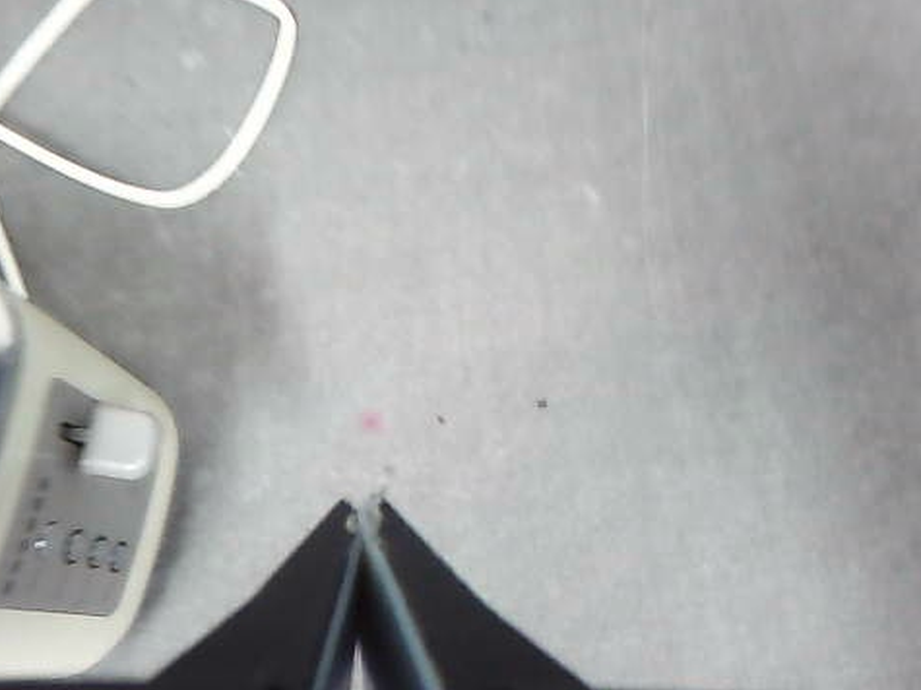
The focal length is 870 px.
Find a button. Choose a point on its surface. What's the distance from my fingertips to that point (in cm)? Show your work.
Where the fingertips would meet: pixel (377, 516), depth ≈ 13.4 cm
Button: pixel (113, 444), depth ≈ 31.5 cm
Forward = object depth - fingertip depth = 31.5 - 13.4 = 18.1 cm
Right of the fingertips ≈ -9.5 cm
Down from the fingertips ≈ 0.9 cm
Distance = sqrt(forward^2 + right^2 + down^2) = sqrt(18.1^2 + (-9.5)^2 + 0.9^2) = 20.5 cm
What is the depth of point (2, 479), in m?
0.30
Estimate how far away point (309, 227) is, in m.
0.49
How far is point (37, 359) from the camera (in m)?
0.32
